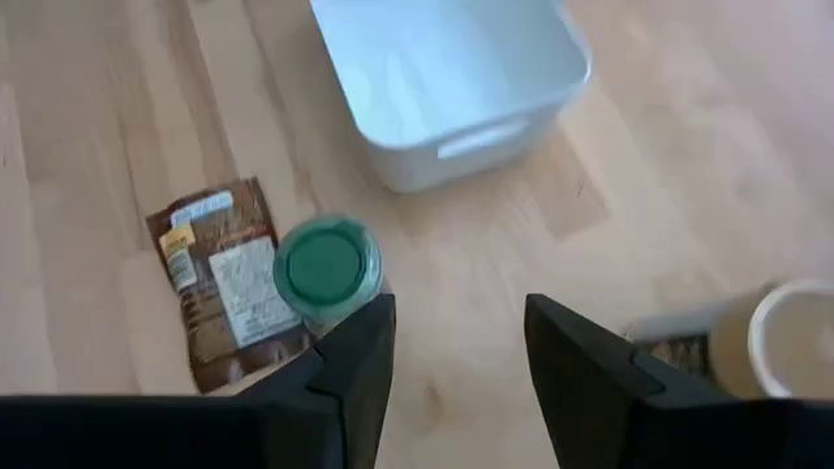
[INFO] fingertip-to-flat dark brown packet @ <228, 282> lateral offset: 13.0 centimetres left
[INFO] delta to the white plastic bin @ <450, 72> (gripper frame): 1.4 centimetres right, then 6.0 centimetres up, then 25.6 centimetres forward
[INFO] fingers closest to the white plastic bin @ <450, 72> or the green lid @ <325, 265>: The green lid
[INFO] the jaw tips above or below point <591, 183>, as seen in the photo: Below
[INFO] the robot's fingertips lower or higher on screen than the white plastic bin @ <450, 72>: Lower
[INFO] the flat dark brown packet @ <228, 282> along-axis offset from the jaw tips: 14.3 centimetres
